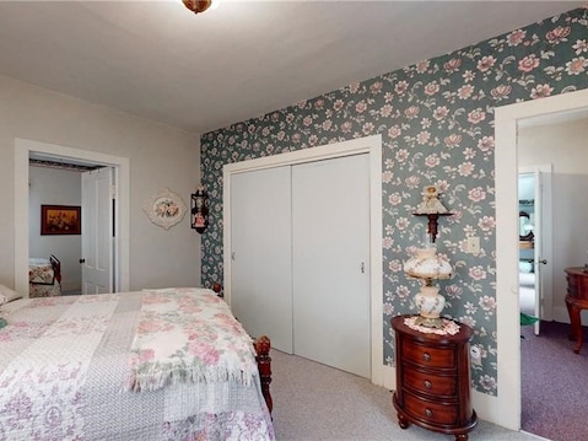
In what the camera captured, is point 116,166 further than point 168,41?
Yes

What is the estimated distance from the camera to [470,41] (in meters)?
2.17

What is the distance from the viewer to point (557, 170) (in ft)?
14.3

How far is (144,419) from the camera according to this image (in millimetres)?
1173

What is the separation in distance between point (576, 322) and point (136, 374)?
4.01 meters

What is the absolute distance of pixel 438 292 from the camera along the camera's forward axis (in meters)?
2.27

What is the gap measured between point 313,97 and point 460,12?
53.5 inches

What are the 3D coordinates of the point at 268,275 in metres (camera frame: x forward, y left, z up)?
(3.42, 0.29, -0.59)

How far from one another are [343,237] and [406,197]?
646 millimetres

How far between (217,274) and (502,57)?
129 inches

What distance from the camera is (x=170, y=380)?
1215 mm

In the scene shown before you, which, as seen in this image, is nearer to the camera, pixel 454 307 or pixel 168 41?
pixel 168 41

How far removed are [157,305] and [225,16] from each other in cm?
173

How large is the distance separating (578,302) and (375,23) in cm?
329

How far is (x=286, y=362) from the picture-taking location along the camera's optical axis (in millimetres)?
3046

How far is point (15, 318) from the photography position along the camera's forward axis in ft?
5.29

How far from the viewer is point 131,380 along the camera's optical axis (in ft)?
3.83

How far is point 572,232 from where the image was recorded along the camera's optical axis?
4.25m

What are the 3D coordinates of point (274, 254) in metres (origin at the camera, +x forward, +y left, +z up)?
(3.36, 0.22, -0.36)

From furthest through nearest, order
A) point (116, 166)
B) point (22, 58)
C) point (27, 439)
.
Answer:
1. point (116, 166)
2. point (22, 58)
3. point (27, 439)

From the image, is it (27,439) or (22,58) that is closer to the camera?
(27,439)

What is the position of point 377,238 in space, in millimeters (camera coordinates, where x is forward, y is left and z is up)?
(2607, -647, -146)

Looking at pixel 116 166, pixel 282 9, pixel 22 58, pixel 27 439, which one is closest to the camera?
pixel 27 439
